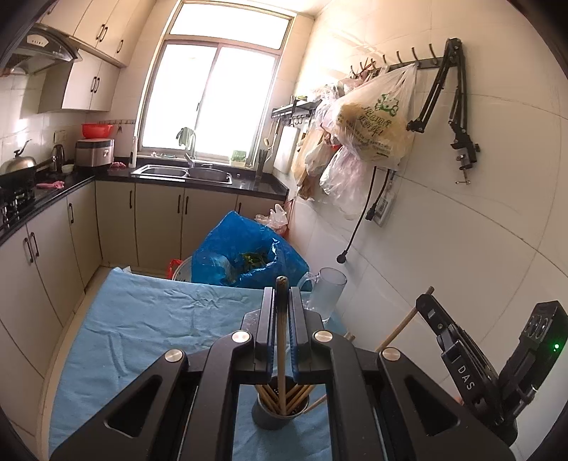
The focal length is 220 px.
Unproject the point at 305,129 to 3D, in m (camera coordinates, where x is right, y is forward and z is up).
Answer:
(0.150, 1.302, 0.709)

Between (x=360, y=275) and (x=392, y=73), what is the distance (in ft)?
2.26

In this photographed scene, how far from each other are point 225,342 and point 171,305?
518mm

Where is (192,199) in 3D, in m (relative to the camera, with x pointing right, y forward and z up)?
(-0.607, 1.378, 0.257)

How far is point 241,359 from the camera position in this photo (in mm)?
69

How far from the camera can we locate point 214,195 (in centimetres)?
141.3

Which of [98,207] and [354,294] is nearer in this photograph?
[354,294]

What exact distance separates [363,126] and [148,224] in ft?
4.83

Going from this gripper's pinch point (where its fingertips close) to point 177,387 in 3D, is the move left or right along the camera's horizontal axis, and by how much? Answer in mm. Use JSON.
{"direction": "left", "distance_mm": 32}

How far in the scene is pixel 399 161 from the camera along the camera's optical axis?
21.30 inches

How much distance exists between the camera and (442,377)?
1.109 feet

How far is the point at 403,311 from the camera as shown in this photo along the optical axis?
522 mm

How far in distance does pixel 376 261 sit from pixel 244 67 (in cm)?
196.9

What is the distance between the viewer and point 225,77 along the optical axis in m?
1.55

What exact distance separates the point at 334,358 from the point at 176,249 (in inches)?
64.98

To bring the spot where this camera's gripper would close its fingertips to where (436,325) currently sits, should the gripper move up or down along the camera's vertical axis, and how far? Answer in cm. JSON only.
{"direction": "down", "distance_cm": 4.3}

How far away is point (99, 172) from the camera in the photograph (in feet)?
3.65

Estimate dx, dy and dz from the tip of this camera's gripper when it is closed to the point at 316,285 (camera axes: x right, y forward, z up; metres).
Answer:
(0.092, 0.433, -0.093)

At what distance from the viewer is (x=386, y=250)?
0.62 m

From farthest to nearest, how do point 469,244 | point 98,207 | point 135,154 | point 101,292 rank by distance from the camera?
point 135,154
point 98,207
point 101,292
point 469,244

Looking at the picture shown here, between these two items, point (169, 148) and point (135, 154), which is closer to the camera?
point (135, 154)

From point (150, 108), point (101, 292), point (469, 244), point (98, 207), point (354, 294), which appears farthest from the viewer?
point (150, 108)

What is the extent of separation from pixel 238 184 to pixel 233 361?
1.55 meters

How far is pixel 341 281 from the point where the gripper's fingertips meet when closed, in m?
0.46

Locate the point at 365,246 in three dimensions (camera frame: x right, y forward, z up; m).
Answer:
(0.290, 0.719, -0.032)

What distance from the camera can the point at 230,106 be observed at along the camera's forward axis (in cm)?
168.9
